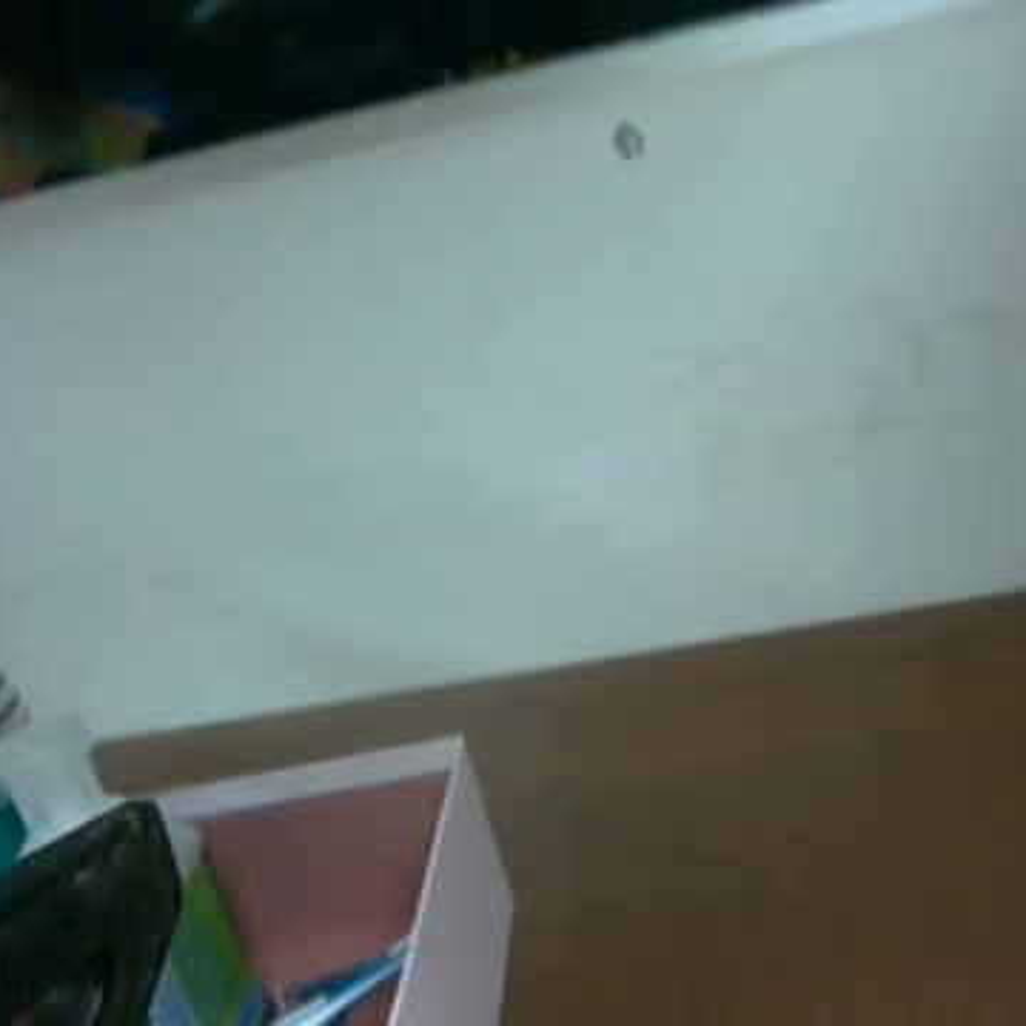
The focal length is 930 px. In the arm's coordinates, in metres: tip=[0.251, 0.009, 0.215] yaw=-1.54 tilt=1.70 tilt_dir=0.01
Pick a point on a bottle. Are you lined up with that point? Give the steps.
Bottle: pixel (21, 782)
Going straight down, the gripper lands: below the image
Offset right in the image ≈ -0.225 m
Offset up in the image ≈ 0.188 m
Image right, in the arm's axes = (cos(yaw), sin(yaw)) = (cos(-1.54), sin(-1.54)) = (0.031, -1.000)
Image up, in the arm's axes = (-sin(yaw), cos(yaw)) = (1.000, 0.031)
Move = offset right × image right + offset up × image up = -0.225 × (0.031, -1.000) + 0.188 × (1.000, 0.031) = (0.181, 0.231) m
New position = tip + move = (0.251, 0.009) + (0.181, 0.231) = (0.432, 0.240) m
Distance to move = √(0.181² + 0.231²) = 0.293 m
Lined up (within 0.02 m)? 0.293 ≥ 0.02, so no
